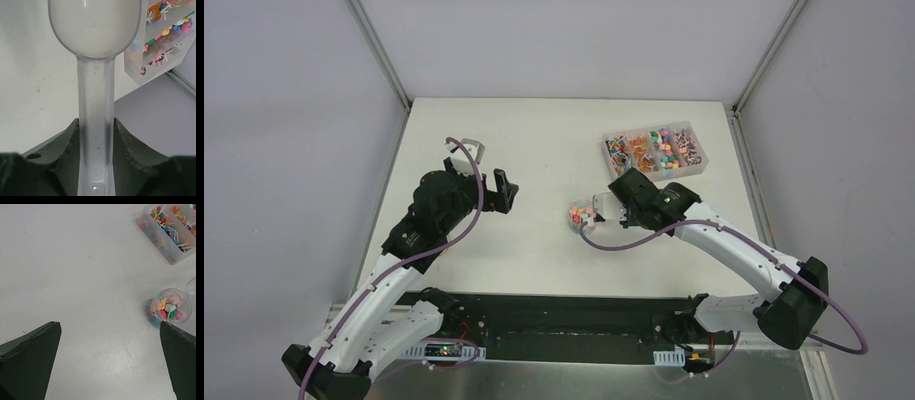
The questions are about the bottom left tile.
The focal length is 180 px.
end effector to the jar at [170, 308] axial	16 centimetres.
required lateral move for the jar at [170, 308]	Right.
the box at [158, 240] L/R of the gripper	Right.
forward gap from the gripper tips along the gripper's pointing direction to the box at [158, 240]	37 centimetres.
